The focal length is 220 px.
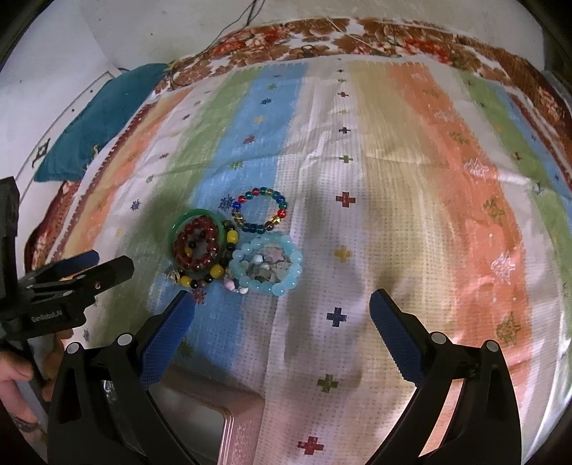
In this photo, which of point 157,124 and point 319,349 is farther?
point 157,124

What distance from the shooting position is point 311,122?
0.961 feet

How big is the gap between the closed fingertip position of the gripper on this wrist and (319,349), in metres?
0.069

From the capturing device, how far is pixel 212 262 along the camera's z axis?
21.9 centimetres

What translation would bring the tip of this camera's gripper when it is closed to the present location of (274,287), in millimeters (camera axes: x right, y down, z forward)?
(-11, 10, 58)

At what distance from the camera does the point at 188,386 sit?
12.2 cm

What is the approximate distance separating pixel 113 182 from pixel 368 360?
556 mm

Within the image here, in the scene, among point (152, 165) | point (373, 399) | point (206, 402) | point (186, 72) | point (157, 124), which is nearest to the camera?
point (206, 402)

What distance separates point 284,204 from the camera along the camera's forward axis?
230mm

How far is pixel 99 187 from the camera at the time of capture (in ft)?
1.303

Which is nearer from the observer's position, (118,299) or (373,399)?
(373,399)

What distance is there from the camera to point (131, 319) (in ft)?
0.673

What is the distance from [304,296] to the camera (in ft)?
0.602

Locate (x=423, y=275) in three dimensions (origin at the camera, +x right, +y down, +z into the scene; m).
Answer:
(0.122, 0.037, 0.165)

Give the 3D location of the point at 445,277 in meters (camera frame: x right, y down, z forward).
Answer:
(0.147, 0.040, 0.159)

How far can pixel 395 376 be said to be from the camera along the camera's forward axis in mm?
131

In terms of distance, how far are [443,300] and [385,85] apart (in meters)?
0.385

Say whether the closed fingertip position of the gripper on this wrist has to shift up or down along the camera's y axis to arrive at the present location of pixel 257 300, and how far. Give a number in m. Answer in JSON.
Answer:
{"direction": "down", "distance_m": 0.024}

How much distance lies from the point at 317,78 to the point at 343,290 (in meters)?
0.408

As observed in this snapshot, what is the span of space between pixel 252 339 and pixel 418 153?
277 mm

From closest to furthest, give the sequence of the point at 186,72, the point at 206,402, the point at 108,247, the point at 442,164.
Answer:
1. the point at 206,402
2. the point at 442,164
3. the point at 108,247
4. the point at 186,72

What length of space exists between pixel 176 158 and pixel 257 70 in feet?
1.111

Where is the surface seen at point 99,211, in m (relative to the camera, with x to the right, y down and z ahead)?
(-0.389, -0.046, 0.337)

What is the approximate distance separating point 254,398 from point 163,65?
3.643 feet

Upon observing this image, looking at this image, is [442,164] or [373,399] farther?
[442,164]

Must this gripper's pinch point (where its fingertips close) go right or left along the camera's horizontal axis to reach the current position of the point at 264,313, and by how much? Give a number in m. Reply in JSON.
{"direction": "left", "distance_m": 0.020}

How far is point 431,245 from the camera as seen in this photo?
0.572 feet
